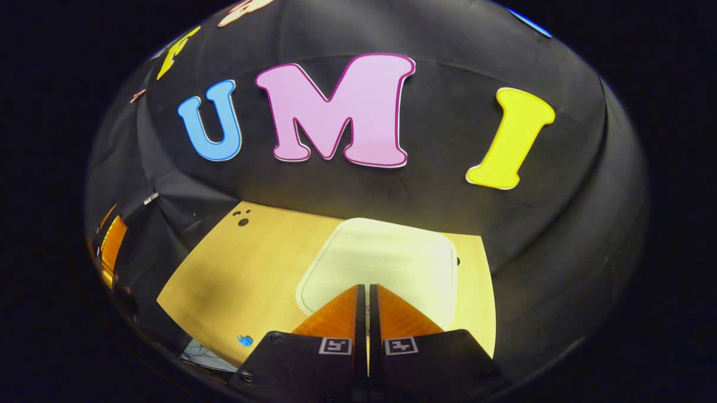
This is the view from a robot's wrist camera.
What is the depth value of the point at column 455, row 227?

57.7 centimeters

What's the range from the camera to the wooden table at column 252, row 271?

50.9 centimeters

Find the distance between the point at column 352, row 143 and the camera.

40.2 centimeters

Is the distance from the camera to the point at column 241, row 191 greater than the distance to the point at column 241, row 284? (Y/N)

Y

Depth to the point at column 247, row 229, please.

67.6 centimeters

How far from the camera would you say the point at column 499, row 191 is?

39.8 centimeters

